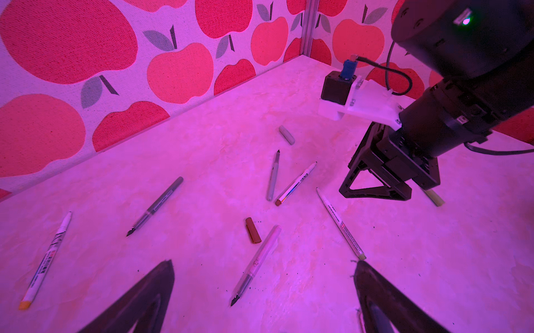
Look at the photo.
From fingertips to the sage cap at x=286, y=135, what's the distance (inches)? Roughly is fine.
15
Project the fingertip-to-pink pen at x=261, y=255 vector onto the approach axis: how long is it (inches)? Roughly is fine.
5
